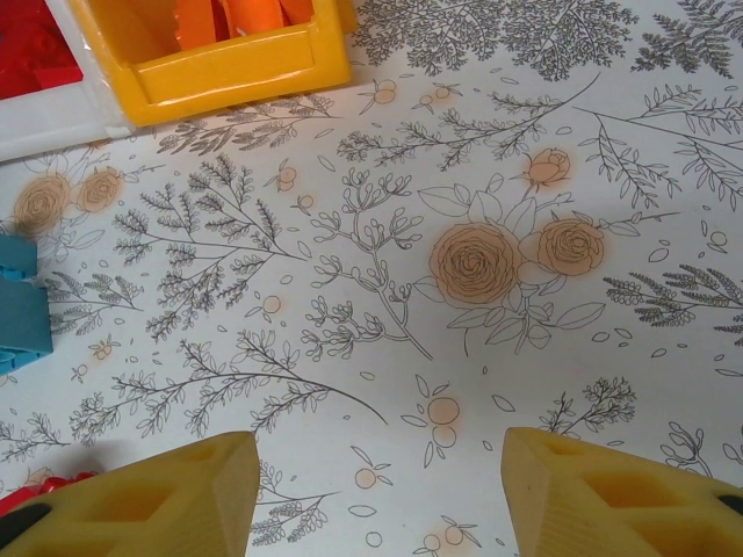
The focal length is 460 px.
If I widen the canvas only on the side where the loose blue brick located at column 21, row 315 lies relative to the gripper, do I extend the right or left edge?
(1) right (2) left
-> 2
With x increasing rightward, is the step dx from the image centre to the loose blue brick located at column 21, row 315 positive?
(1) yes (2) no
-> 2
